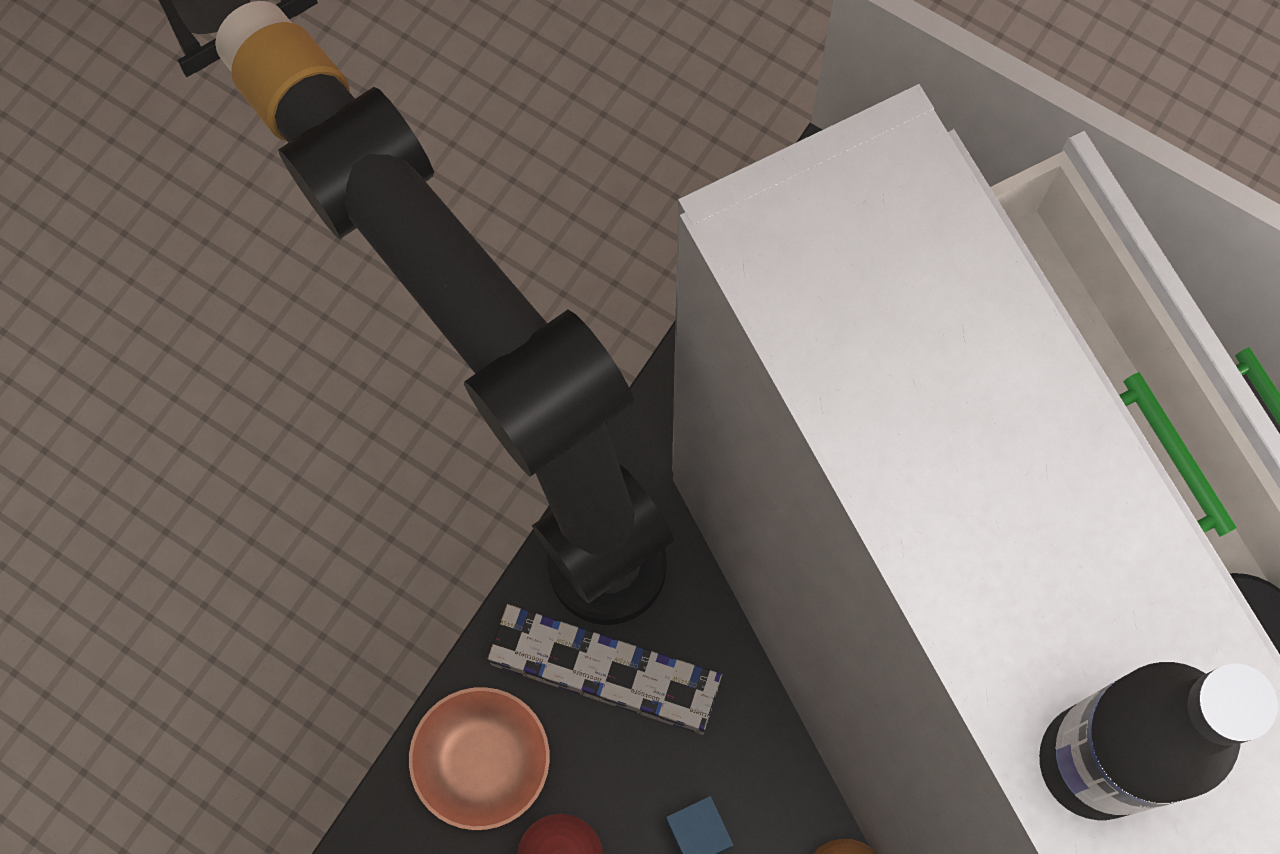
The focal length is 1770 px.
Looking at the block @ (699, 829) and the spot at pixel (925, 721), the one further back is the block @ (699, 829).
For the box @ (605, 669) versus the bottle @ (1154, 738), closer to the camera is the bottle.
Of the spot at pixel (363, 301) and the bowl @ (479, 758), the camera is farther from the spot at pixel (363, 301).
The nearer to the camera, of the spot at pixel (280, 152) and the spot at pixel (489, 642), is the spot at pixel (280, 152).
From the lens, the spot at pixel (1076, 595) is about 0.93m away.
